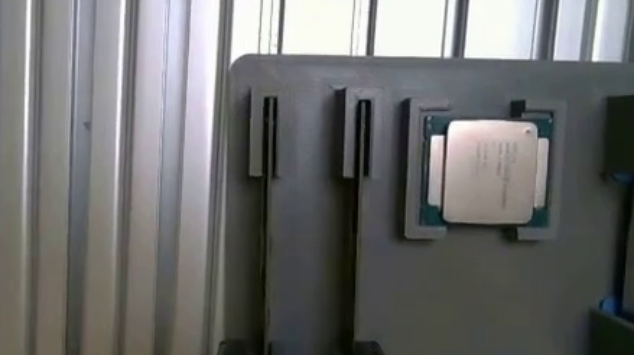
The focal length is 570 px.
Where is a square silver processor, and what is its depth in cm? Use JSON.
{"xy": [493, 176], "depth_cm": 22.9}
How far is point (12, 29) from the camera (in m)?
0.241
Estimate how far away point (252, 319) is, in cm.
25.0
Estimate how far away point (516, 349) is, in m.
0.250
